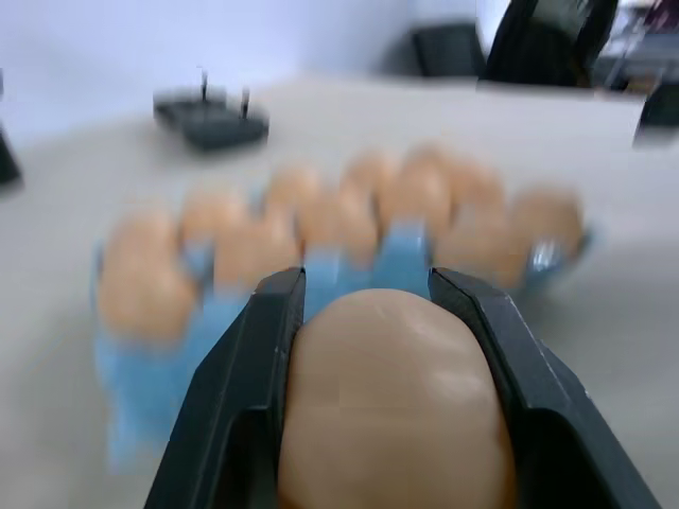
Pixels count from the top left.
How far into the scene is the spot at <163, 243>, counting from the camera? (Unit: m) 0.207
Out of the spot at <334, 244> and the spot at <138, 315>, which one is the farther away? spot at <334, 244>
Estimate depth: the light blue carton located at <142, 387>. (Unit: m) 0.152
